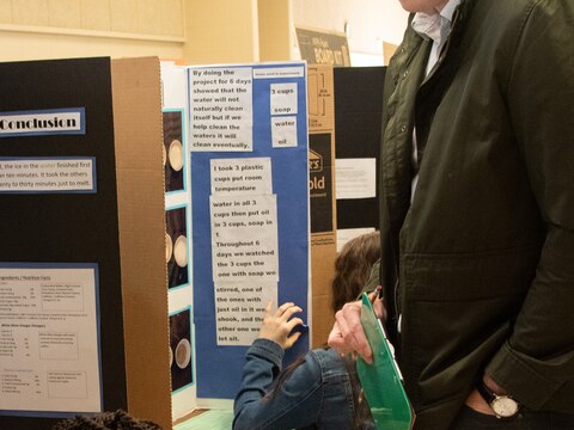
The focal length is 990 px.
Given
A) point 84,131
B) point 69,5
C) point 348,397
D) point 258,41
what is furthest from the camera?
point 258,41

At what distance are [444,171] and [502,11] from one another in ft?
0.87

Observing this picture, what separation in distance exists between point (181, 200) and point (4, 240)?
2.63ft

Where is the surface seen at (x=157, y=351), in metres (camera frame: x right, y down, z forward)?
(-0.26, 0.28, 1.98)

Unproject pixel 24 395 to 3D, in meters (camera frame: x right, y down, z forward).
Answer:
(-0.53, 0.36, 1.94)

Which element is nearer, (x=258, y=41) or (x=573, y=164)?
(x=573, y=164)

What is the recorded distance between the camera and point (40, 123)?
6.23 feet

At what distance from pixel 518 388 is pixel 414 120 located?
51 centimetres

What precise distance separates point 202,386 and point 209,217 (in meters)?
0.48

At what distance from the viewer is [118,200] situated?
2.09m

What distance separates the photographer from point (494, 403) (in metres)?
1.66

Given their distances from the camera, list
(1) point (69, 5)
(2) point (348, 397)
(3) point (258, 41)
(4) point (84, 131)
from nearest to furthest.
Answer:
1. (4) point (84, 131)
2. (2) point (348, 397)
3. (1) point (69, 5)
4. (3) point (258, 41)

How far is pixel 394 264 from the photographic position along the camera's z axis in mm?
1938

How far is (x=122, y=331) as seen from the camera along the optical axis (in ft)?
6.24

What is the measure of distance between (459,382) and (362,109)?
1709 mm

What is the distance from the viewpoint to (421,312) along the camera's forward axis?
1.72m

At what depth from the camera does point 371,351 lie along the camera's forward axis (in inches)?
73.2

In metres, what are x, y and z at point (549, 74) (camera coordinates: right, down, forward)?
(0.39, -0.21, 1.56)

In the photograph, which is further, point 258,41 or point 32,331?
point 258,41

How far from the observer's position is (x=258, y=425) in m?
2.39

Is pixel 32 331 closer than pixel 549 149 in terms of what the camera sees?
No

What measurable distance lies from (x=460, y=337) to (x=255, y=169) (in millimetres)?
1124

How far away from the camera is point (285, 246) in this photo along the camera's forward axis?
2.71 meters
